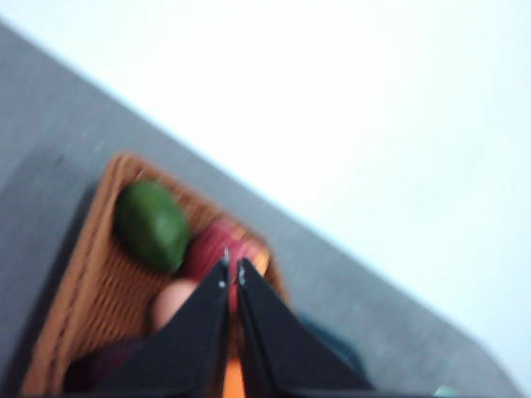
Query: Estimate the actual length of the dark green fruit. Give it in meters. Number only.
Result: 0.080
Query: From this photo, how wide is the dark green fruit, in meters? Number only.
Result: 0.056
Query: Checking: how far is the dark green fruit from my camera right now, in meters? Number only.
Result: 0.360
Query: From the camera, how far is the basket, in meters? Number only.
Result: 0.324
